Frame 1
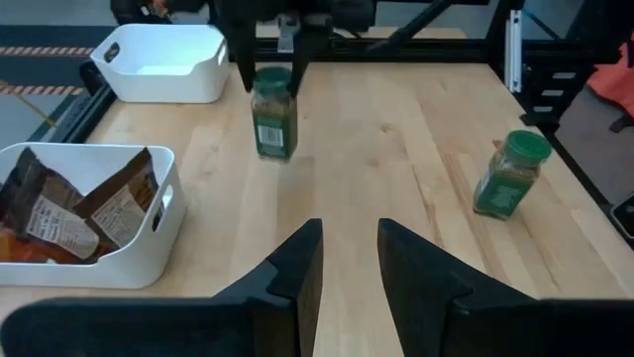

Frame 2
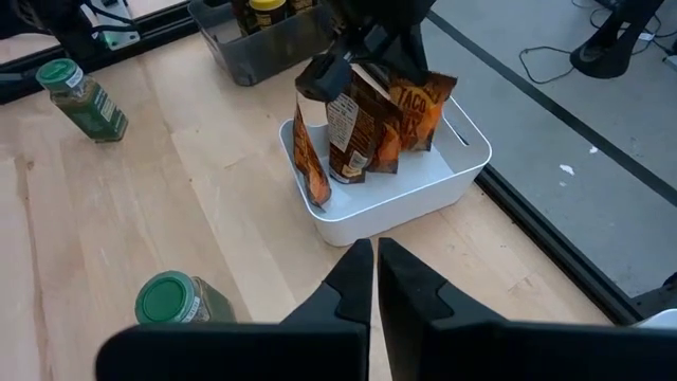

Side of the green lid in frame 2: left.
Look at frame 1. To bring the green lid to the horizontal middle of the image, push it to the left.
